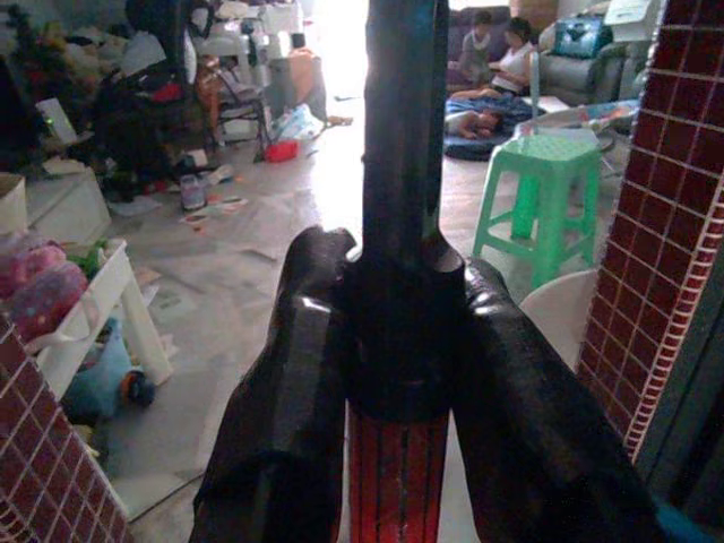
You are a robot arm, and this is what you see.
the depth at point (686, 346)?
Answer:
~64.3 cm
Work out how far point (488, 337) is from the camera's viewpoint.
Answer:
~7.4 cm
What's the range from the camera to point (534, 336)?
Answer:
~7.3 cm
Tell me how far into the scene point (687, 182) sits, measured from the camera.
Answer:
~57.7 cm
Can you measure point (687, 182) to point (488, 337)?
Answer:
~64.1 cm
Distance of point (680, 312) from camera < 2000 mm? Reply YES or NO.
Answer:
YES
